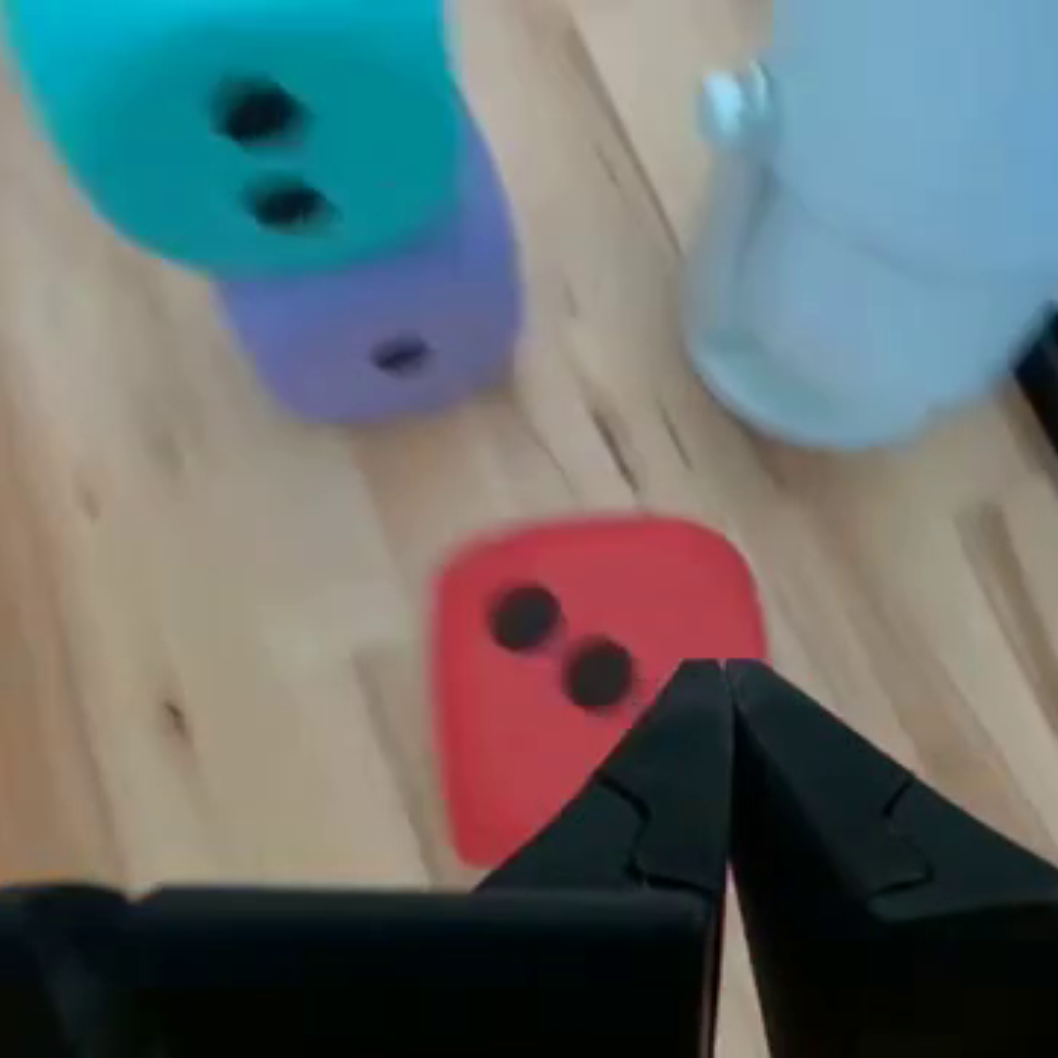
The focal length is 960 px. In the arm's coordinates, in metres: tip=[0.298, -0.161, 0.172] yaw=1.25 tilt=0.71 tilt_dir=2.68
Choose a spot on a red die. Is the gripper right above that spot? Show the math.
Red die: pixel (583, 603)
Going straight down, the gripper lands at: (595, 807)
Offset right in the image ≈ -0.010 m
Offset up in the image ≈ 0.040 m
Image right, in the arm's axes = (cos(yaw), sin(yaw)) = (cos(1.25), sin(1.25)) = (0.315, 0.949)
Image up, in the arm's axes = (-sin(yaw), cos(yaw)) = (-0.949, 0.315)
Move = offset right * image right + offset up * image up = -0.010 * (0.315, 0.949) + 0.040 * (-0.949, 0.315) = (-0.041, 0.003) m
Goal = tip + move = (0.298, -0.161) + (-0.041, 0.003) = (0.257, -0.158) m
Length of the move = sqrt((-0.041)^2 + 0.003^2) = 0.041 m
Lined up (within 0.02 m)? 0.041 >= 0.02, so no
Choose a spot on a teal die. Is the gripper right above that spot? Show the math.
Teal die: pixel (251, 116)
Going straight down, the gripper lands at: (595, 807)
Offset right in the image ≈ -0.079 m
Offset up in the image ≈ 0.118 m
Image right, in the arm's axes = (cos(yaw), sin(yaw)) = (cos(1.25), sin(1.25)) = (0.315, 0.949)
Image up, in the arm's axes = (-sin(yaw), cos(yaw)) = (-0.949, 0.315)
Move = offset right * image right + offset up * image up = -0.079 * (0.315, 0.949) + 0.118 * (-0.949, 0.315) = (-0.137, -0.038) m
Goal = tip + move = (0.298, -0.161) + (-0.137, -0.038) = (0.161, -0.199) m
Length of the move = sqrt((-0.137)^2 + (-0.038)^2) = 0.142 m
Lined up (within 0.02 m)? 0.142 >= 0.02, so no
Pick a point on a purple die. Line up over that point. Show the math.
Purple die: pixel (380, 336)
Going straight down, the gripper lands at: (595, 807)
Offset right in the image ≈ -0.067 m
Offset up in the image ≈ 0.121 m
Image right, in the arm's axes = (cos(yaw), sin(yaw)) = (cos(1.25), sin(1.25)) = (0.315, 0.949)
Image up, in the arm's axes = (-sin(yaw), cos(yaw)) = (-0.949, 0.315)
Move = offset right * image right + offset up * image up = -0.067 * (0.315, 0.949) + 0.121 * (-0.949, 0.315) = (-0.136, -0.025) m
Goal = tip + move = (0.298, -0.161) + (-0.136, -0.025) = (0.162, -0.186) m
Length of the move = sqrt((-0.136)^2 + (-0.025)^2) = 0.138 m
Lined up before moving (within 0.02 m)? 0.138 >= 0.02, so no
